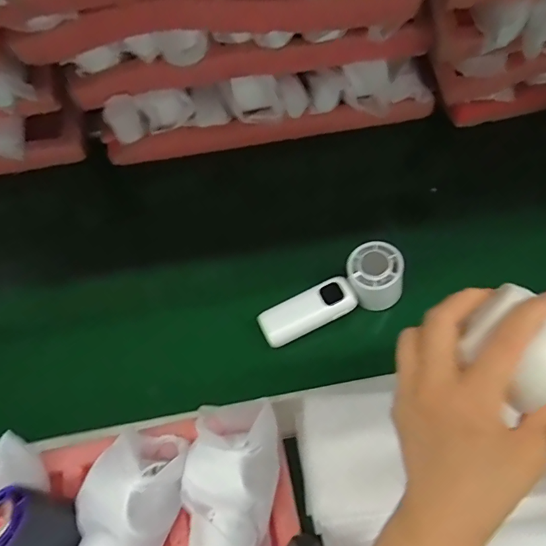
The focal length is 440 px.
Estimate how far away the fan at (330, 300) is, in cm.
45.9
